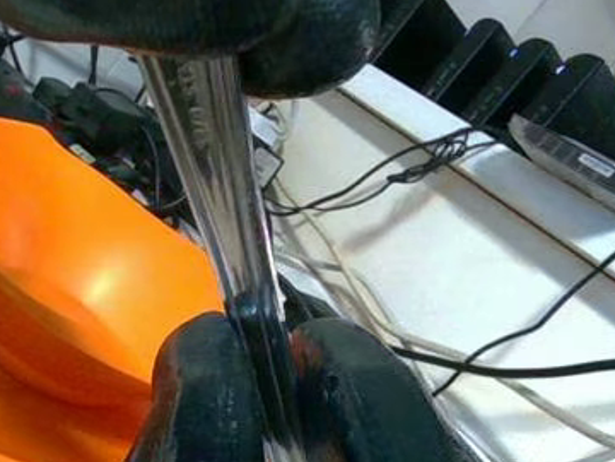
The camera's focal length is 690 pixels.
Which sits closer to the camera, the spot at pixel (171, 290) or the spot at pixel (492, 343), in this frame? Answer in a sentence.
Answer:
When the spot at pixel (171, 290) and the spot at pixel (492, 343) are compared by distance to the camera, the closer is the spot at pixel (171, 290).
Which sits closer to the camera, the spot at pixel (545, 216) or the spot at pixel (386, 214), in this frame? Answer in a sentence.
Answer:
When the spot at pixel (545, 216) and the spot at pixel (386, 214) are compared by distance to the camera, the closer is the spot at pixel (545, 216).
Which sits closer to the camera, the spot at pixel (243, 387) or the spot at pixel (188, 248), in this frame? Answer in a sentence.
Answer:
When the spot at pixel (243, 387) and the spot at pixel (188, 248) are compared by distance to the camera, the closer is the spot at pixel (243, 387).
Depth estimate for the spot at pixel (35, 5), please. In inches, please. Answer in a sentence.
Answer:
The spot at pixel (35, 5) is at a depth of 2.7 in.
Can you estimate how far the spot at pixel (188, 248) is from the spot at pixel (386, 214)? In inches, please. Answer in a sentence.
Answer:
Measured point to point, the spot at pixel (386, 214) and the spot at pixel (188, 248) are 14.4 in apart.
